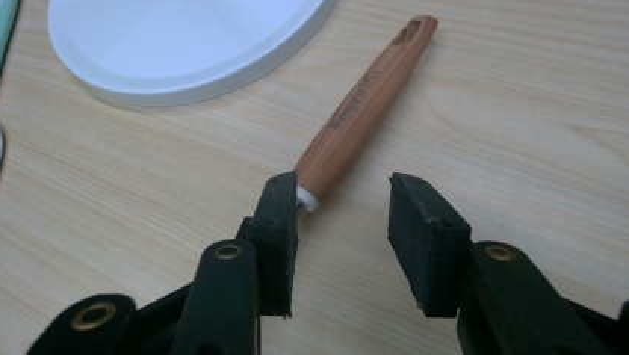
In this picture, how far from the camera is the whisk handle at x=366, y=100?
about 152mm
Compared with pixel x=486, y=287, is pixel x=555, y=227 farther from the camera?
yes
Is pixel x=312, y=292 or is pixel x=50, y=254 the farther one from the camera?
pixel x=50, y=254
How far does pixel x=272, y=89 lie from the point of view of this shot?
about 187mm
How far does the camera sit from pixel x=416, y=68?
about 177mm
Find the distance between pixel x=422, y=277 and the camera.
about 76mm
